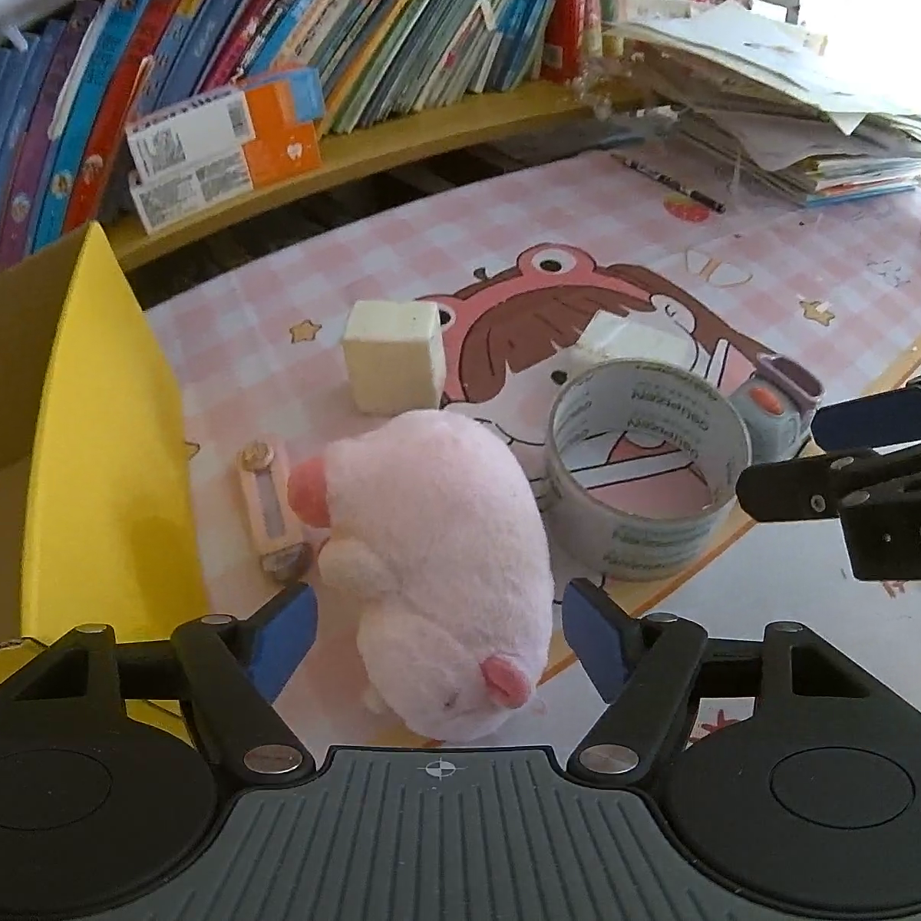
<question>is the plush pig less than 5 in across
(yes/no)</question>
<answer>yes</answer>
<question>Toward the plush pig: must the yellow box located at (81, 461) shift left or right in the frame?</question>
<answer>right</answer>
